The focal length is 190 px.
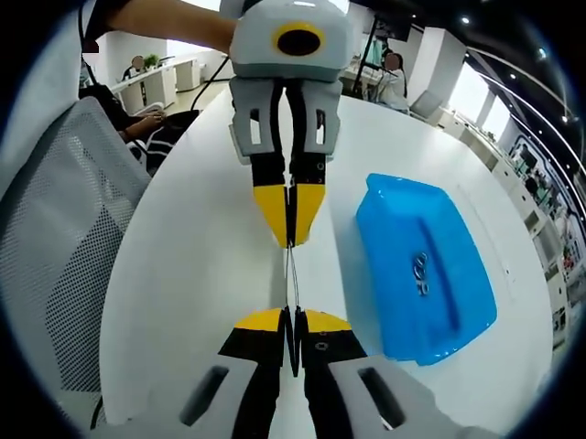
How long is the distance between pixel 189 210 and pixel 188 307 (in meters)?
0.099

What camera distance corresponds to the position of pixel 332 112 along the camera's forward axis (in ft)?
0.394

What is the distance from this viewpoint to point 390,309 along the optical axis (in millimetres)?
124

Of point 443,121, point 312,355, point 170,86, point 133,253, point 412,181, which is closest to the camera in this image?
point 312,355

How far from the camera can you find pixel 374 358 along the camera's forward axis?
0.055 meters

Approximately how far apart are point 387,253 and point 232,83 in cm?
17.1

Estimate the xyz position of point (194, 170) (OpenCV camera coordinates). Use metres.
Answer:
(-0.127, -0.067, 0.216)

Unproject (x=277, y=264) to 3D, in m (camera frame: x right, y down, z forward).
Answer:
(-0.014, 0.034, 0.157)

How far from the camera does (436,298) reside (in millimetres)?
149

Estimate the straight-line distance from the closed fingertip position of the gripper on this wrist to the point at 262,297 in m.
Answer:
0.032

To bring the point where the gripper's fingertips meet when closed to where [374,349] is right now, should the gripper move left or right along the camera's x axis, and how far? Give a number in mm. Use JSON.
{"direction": "right", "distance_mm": 60}

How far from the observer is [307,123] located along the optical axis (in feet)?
0.391

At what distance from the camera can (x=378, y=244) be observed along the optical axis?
15.3 cm

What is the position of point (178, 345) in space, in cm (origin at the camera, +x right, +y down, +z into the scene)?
(-8.6, 9.0, 10.2)

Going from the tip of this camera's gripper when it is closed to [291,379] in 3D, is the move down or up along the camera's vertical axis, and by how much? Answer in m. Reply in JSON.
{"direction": "down", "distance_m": 0.046}

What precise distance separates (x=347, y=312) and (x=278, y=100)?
6.76 inches

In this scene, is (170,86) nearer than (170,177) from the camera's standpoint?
No

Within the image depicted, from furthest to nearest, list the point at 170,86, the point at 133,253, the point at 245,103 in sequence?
the point at 170,86
the point at 133,253
the point at 245,103

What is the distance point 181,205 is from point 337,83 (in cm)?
18.6

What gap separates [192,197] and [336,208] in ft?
0.518

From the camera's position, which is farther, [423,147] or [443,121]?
[443,121]

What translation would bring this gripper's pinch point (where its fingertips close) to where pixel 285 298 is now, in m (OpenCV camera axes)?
(-0.011, -0.004, 0.015)

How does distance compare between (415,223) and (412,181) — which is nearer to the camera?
(412,181)

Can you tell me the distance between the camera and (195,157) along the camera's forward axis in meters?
0.233

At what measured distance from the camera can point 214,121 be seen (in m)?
0.311

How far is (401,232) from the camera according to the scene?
19.7 cm

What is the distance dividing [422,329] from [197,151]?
1.047 ft
